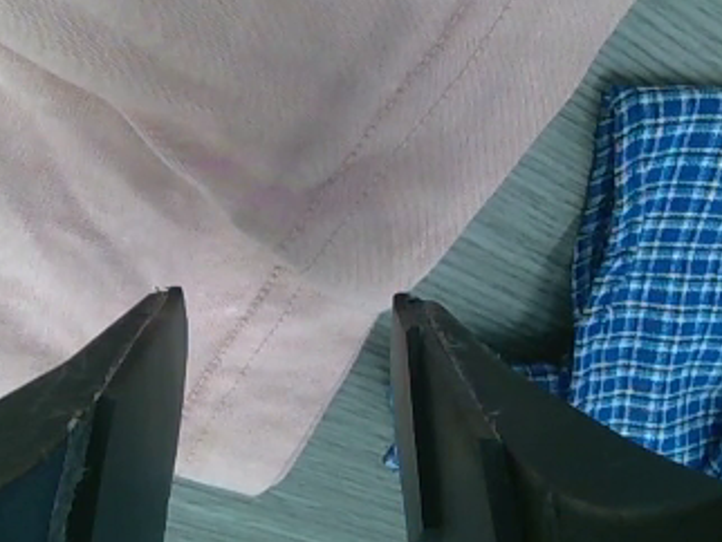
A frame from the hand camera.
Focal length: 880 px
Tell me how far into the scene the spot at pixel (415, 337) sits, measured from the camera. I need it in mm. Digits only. 132
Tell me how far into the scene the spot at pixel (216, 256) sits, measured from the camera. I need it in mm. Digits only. 181
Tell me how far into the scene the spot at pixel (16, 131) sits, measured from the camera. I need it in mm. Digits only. 159
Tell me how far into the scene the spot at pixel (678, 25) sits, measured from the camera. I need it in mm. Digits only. 178
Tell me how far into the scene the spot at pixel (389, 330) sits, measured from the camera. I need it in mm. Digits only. 208
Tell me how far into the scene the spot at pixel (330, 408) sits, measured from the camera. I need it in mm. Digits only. 218
